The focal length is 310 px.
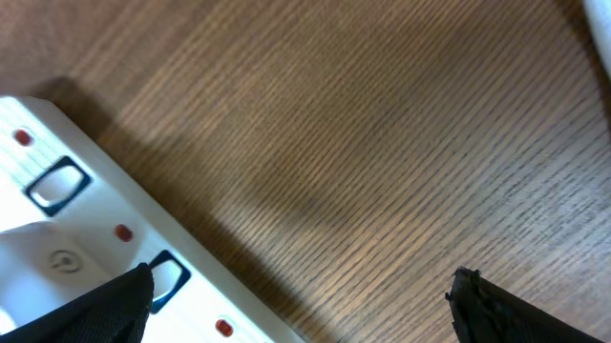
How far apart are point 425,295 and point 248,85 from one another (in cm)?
12.0

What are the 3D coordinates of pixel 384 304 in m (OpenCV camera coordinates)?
(0.036, 0.059, 0.137)

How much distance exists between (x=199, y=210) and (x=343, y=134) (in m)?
0.072

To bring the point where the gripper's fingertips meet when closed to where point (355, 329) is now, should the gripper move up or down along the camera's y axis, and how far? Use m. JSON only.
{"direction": "down", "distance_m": 0.036}

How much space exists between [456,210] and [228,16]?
128 millimetres

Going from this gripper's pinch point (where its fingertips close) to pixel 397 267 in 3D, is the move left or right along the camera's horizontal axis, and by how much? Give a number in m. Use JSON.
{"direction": "right", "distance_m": 0.042}

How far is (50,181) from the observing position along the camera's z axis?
11.8 centimetres

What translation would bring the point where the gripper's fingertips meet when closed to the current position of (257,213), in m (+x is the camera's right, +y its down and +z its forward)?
(-0.020, -0.016, 0.042)

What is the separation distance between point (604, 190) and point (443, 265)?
0.071 metres

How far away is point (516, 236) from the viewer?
0.130m

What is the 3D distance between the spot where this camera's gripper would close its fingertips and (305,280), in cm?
4.5

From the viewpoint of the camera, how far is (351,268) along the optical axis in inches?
5.36

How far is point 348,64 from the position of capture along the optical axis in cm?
13.0

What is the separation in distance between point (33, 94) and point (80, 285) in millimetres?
98

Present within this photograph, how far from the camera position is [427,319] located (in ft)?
0.446

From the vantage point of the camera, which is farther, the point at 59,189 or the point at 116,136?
the point at 116,136

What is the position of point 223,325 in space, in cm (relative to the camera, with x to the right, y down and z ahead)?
(-3.1, 6.1, 12.2)

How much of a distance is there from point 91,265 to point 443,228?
0.135 m

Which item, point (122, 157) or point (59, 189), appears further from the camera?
point (122, 157)

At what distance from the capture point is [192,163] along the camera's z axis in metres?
0.137

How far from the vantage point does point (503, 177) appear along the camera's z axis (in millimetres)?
128

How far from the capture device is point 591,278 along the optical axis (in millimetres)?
129

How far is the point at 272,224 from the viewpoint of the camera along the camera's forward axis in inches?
5.39

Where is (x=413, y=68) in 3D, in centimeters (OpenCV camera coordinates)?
(4.6, -4.2, 12.8)
